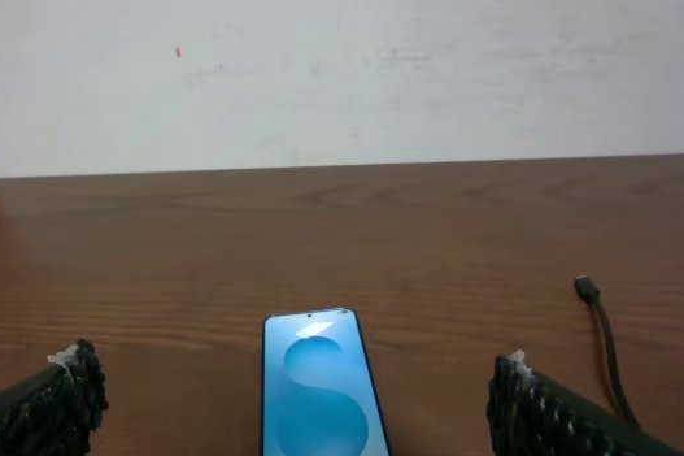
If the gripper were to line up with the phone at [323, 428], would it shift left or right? Right.
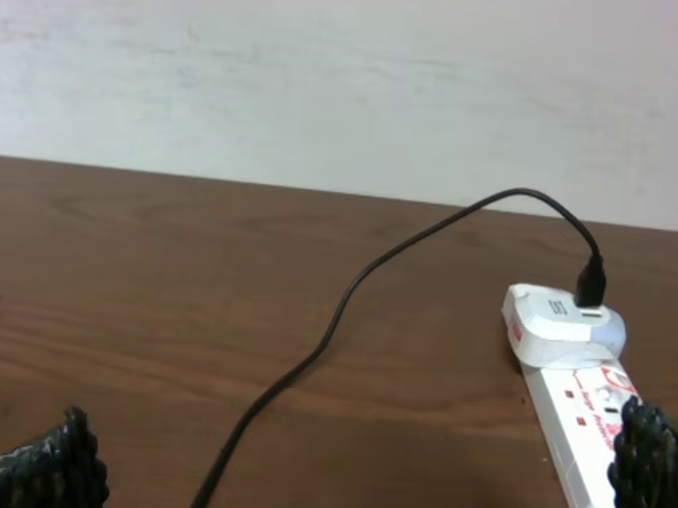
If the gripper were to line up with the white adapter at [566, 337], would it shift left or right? Right.
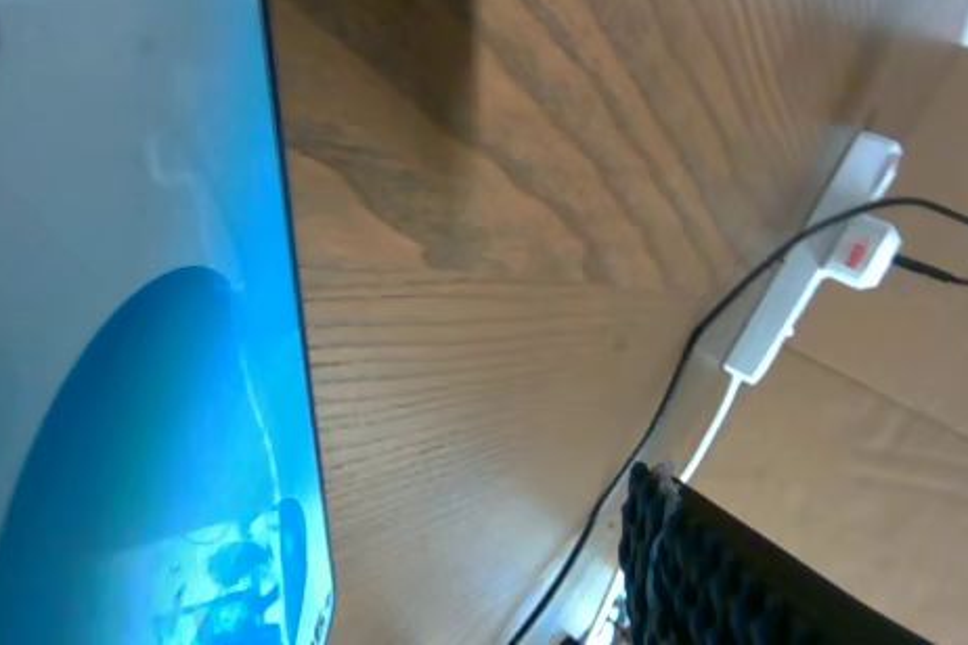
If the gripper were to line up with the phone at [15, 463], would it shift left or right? Left.
